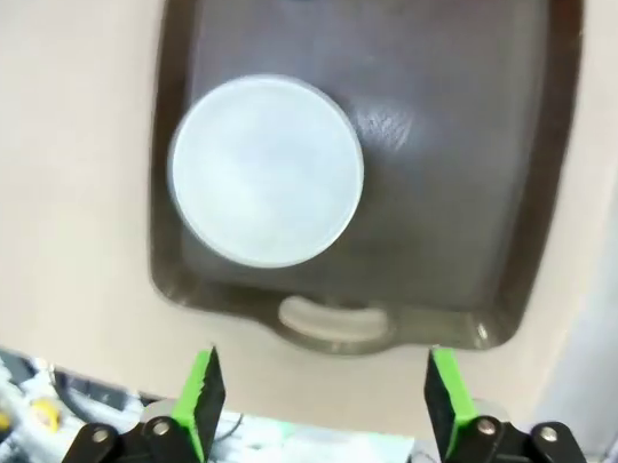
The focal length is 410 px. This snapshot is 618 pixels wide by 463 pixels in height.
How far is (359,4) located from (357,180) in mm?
126

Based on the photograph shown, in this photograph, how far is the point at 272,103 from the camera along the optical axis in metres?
0.23

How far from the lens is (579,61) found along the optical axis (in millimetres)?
226

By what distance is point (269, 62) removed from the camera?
0.27 metres

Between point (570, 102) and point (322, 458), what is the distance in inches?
19.42

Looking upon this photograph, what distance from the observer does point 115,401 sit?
21.51 inches

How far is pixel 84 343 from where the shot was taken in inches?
14.13

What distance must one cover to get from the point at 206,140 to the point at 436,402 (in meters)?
0.19

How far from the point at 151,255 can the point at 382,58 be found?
21.4 cm

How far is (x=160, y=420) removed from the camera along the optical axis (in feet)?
0.32

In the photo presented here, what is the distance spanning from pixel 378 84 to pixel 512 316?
199 mm

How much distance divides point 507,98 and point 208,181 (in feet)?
0.69

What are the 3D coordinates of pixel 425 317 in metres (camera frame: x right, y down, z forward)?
(0.091, 0.067, 0.311)

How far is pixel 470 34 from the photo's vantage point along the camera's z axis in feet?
0.81

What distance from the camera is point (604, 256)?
47.43 inches

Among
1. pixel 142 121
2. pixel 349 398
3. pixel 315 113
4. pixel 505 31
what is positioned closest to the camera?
pixel 315 113

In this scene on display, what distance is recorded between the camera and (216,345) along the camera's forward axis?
0.34 metres

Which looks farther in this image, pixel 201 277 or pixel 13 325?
pixel 13 325

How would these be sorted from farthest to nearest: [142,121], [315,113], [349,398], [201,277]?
[349,398], [201,277], [142,121], [315,113]

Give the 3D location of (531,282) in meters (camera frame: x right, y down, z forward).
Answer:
(0.164, 0.037, 0.274)

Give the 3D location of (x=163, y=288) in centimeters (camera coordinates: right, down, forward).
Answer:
(-11.1, 4.3, 30.1)

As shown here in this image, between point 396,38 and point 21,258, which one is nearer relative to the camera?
point 396,38
